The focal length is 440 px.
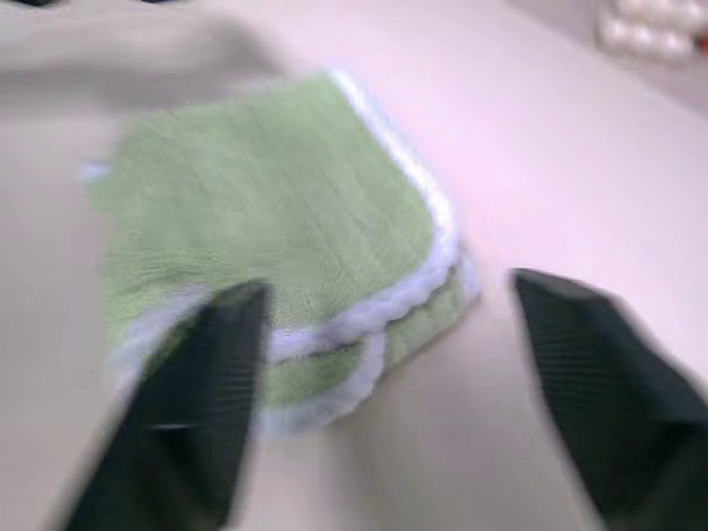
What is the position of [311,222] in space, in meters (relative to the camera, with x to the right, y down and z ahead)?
(-0.015, -0.017, 0.177)

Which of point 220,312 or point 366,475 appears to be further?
point 366,475

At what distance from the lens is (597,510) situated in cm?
7.1

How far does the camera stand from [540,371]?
0.091m

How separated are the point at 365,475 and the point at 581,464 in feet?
0.243

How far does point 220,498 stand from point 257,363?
0.094 ft

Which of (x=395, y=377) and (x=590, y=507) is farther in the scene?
(x=395, y=377)

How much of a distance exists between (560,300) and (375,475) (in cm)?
8.4

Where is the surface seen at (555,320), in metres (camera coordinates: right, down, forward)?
(0.040, 0.011, 0.083)

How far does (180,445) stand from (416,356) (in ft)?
0.356

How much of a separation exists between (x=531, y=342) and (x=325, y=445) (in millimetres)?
75

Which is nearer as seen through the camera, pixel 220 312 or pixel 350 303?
pixel 220 312

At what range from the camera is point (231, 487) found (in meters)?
0.071

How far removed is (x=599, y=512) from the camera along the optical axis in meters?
0.071

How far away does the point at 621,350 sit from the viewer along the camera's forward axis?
0.219 feet

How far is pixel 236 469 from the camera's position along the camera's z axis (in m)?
0.073

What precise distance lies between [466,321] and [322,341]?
5.8cm

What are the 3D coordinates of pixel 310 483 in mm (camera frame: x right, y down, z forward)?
(-11, 65, 130)

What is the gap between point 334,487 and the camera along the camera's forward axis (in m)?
0.130

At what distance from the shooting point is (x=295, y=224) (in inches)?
6.93

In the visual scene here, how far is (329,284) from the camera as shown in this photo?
0.161m
